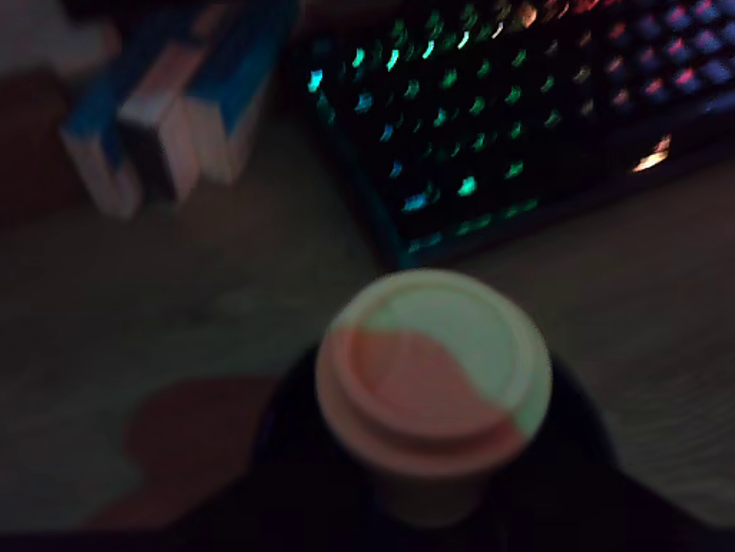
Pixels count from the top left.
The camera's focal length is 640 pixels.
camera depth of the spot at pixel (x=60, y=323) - 267 millimeters.
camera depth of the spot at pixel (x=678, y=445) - 244 millimeters.
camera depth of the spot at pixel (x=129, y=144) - 268 millimeters.
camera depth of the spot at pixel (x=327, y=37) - 304 millimeters.
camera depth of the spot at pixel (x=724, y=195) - 312 millimeters.
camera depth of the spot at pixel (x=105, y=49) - 286 millimeters.
